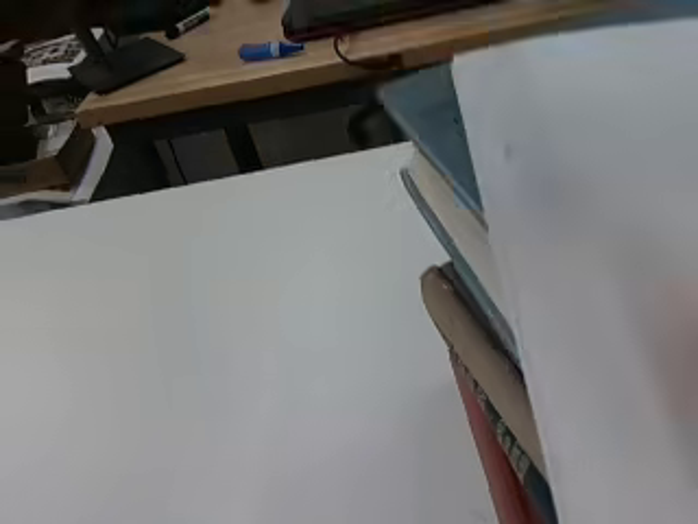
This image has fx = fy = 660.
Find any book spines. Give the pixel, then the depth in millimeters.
(487, 361), 219 mm
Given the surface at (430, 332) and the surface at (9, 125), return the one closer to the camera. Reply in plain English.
Looking at the surface at (430, 332) and the surface at (9, 125), what sits nearer the lens is the surface at (430, 332).
